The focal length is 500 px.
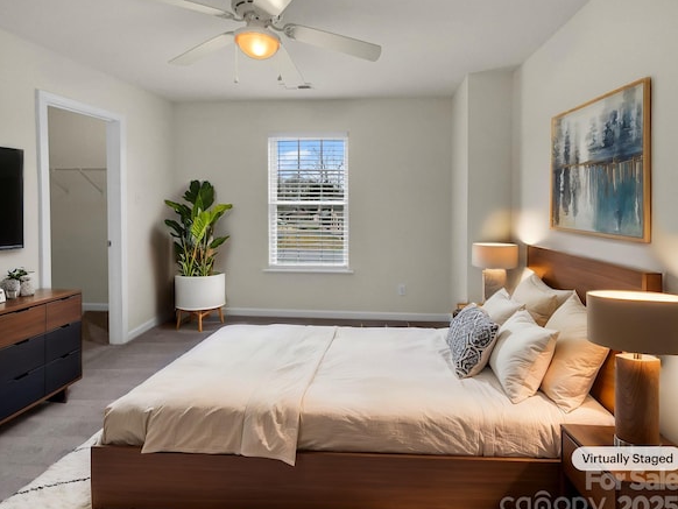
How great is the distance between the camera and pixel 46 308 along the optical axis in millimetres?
3292

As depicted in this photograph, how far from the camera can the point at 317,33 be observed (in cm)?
285

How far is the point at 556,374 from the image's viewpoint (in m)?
2.31

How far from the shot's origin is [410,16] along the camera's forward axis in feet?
10.8

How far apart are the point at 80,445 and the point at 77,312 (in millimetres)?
1108

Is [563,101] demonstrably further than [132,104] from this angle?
No

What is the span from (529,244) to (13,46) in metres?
4.16

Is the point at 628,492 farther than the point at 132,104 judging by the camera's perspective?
No

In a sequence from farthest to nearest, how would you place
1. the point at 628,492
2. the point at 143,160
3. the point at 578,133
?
the point at 143,160 > the point at 578,133 > the point at 628,492

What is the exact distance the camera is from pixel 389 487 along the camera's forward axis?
2.16m

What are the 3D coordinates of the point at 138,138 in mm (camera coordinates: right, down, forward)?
(-2099, -1216, 5217)

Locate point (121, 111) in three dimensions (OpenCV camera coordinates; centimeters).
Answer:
(-211, -139, 486)

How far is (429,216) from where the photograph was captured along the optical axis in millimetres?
5848

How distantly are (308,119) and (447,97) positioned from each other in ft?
5.31

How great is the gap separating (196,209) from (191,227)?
245 mm

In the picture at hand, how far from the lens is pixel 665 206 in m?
2.21

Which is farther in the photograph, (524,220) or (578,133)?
(524,220)

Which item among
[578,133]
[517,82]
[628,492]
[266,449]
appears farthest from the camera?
[517,82]

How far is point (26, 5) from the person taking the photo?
3053 mm

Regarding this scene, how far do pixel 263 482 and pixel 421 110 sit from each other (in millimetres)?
4623

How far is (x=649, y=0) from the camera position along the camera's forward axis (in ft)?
7.71

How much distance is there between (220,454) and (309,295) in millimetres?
3932

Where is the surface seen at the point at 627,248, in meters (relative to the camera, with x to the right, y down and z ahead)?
(1.45, -0.03, 2.54)
